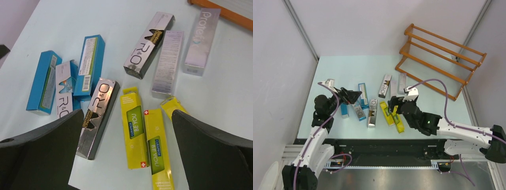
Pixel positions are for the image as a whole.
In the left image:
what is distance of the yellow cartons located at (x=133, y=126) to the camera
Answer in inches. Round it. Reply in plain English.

The z-distance from the camera to the yellow cartons located at (x=133, y=126) is 13 in.

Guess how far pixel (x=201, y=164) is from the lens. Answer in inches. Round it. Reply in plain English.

The depth of pixel (x=201, y=164) is 4 in.

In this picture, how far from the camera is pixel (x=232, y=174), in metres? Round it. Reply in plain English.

The z-distance from the camera to pixel (x=232, y=174) is 0.06 m.

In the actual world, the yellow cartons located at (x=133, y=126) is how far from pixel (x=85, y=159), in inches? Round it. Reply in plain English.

Measured point to point, the yellow cartons located at (x=133, y=126) and pixel (x=85, y=159) are 6 in apart.

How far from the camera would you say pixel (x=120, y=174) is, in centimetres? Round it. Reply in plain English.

In camera coordinates, pixel (x=120, y=174) has a depth of 32 cm.

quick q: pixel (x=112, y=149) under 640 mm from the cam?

yes

